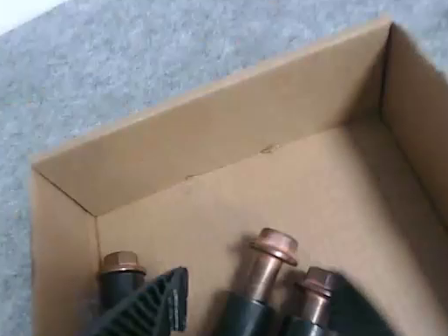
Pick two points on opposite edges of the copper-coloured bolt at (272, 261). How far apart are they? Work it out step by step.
Real size ~ 2.5 cm
Edge pixels: (268, 297), (276, 230)
Size in the image = sqrt((276 - 268)**2 + (297 - 230)**2) = 67 px
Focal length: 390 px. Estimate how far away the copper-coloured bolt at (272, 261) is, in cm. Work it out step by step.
Distance = focal length * real size / size in the image = 390 * 2.5 / 67 = 14.6 cm
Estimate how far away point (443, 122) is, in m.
0.131
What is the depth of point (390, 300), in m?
0.147
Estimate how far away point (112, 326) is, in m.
0.095
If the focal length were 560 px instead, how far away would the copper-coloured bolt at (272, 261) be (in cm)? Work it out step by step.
Distance = focal length * real size / size in the image = 560 * 2.5 / 67 = 20.9 cm
